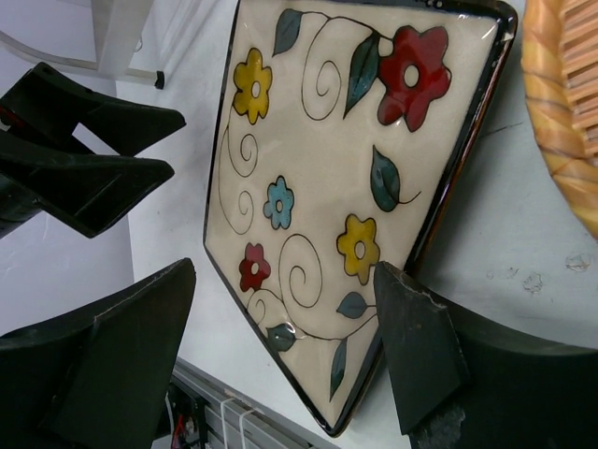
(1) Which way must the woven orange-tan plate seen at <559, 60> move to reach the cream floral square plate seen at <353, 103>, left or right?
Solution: left
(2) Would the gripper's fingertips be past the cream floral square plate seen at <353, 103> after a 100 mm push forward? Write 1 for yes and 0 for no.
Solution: 1
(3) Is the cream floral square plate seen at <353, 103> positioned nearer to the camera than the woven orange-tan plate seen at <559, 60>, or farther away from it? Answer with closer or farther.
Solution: farther
